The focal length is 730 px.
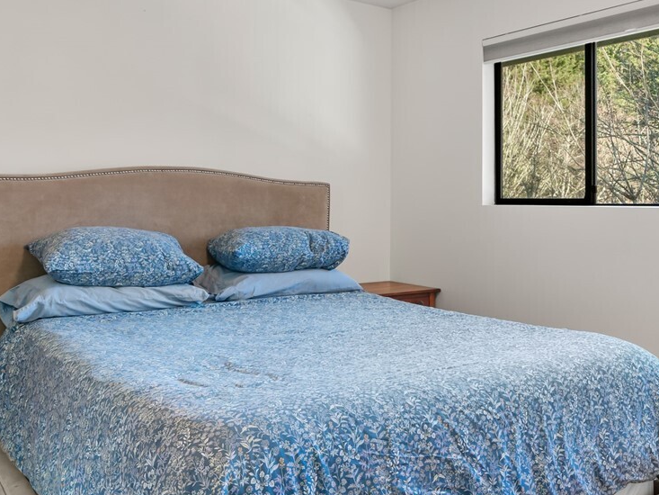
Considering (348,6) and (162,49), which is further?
(348,6)

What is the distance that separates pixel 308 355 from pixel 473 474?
0.65 m

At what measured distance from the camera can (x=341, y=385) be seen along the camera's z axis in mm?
1707

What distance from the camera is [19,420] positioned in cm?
242

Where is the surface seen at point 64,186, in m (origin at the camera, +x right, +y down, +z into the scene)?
(-1.13, -0.27, 3.28)

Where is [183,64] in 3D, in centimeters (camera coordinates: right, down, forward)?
(-71, -91, 366)

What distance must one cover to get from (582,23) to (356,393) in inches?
92.6

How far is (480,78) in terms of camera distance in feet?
12.4

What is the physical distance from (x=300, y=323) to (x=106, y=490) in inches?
44.5

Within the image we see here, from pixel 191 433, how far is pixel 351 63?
10.4ft

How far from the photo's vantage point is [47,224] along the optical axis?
10.6ft

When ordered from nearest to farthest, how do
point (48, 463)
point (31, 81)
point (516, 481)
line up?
point (516, 481) → point (48, 463) → point (31, 81)

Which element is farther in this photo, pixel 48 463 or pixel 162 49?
pixel 162 49

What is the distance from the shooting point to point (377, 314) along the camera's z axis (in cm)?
280

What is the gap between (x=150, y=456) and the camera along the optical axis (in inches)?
59.2

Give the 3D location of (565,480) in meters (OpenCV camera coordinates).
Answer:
(0.58, 0.56, 1.76)

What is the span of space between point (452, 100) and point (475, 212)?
65 cm

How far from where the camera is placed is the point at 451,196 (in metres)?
4.01

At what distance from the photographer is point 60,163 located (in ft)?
11.0

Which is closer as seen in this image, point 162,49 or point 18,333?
point 18,333

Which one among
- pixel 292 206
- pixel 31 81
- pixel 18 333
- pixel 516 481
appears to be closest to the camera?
pixel 516 481

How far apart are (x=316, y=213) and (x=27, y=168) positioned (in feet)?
4.74

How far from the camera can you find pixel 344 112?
426 centimetres
